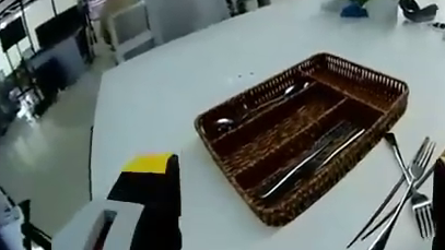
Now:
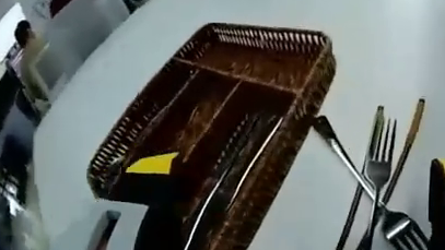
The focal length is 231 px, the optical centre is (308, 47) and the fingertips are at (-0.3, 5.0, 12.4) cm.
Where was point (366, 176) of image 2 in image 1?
[409, 171]
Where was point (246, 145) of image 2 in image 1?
[340, 136]
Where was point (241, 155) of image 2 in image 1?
[335, 141]
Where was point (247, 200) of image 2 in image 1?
[331, 169]
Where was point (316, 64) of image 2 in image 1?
[397, 101]
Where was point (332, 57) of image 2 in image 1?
[406, 100]
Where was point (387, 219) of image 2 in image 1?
[415, 197]
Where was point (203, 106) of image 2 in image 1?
[310, 107]
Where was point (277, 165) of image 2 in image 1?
[359, 152]
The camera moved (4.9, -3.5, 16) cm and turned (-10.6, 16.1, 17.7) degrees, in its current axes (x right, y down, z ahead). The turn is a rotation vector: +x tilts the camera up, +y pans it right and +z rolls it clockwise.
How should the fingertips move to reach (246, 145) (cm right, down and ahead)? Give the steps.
Same point in image 1: (340, 136)
Lens distortion: noticeable, but triangulation still works here
With the camera's turn undone = (340, 136) rotated by (10.6, -16.1, -17.7) degrees = (293, 86)
Disparity in y = 86 - 145 = -59 px
Pixels from centre = 86 - 47 = 39 px
Depth = (focal length · move down - pixels from centre · move ahead) / disparity = (231 · (-3.5) - 39 · 16) / (-59) = (-808.5 - 624) / (-59) = -1432.5 / (-59) = 24.3 cm
Right of the camera ≈ -7.2 cm
Down from the camera ≈ 11.3 cm
From the fingertips = (right, down, depth) - fingertips = (-7.2, 11.3, 24.3) - (-0.3, 5.0, 12.4) = (-6.9, 6.3, 11.9) cm
Between the fingers? no
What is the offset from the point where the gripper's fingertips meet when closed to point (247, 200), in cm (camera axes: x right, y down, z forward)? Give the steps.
Same point in image 1: (331, 169)
Lens distortion: too large to triangulate
Depth ≈ 15.5 cm
Right of the camera ≈ -5.1 cm
Down from the camera ≈ 12.6 cm
From the fingertips = (right, down, depth) - fingertips = (-5.1, 12.6, 15.5) - (-0.3, 5.0, 12.4) = (-4.8, 7.6, 3.1) cm
Between the fingers? no
